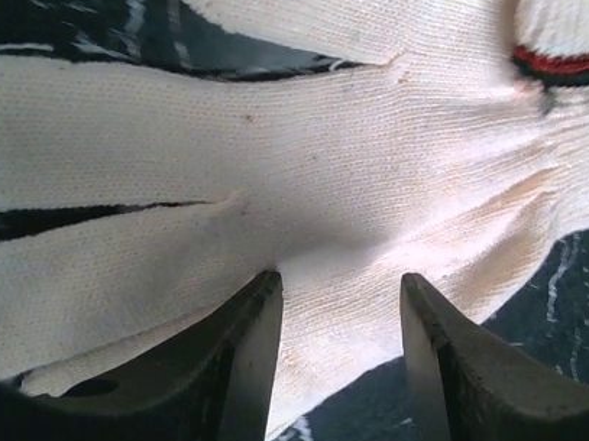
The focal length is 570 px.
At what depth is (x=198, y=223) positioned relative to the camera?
0.13m

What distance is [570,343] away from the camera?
0.23m

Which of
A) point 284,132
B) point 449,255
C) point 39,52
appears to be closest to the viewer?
point 39,52

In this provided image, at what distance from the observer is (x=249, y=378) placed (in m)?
0.11

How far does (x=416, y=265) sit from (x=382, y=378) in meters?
0.05

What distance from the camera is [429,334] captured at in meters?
0.10

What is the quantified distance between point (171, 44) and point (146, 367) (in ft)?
0.22

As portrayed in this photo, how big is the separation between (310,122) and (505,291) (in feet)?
0.29

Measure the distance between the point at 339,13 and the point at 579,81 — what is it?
6.6 centimetres

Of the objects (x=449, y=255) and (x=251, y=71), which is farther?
(x=449, y=255)

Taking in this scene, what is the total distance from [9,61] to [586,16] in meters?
0.13

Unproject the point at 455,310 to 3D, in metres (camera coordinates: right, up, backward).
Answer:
(0.032, -0.018, -0.112)

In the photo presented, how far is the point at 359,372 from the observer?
17.2cm

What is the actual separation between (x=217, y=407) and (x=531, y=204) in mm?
123

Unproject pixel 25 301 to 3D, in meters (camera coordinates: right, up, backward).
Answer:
(-0.056, -0.017, -0.122)

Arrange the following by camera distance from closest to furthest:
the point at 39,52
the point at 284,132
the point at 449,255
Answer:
1. the point at 39,52
2. the point at 284,132
3. the point at 449,255

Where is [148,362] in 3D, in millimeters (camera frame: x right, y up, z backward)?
(-22, -22, -89)

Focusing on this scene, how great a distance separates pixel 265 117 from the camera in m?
0.13

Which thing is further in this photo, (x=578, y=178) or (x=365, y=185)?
(x=578, y=178)

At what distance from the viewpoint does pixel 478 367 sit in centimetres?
8.2

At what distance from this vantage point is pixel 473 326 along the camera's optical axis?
0.335 feet

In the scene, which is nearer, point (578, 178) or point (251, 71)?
point (251, 71)

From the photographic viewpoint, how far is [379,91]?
0.14 metres
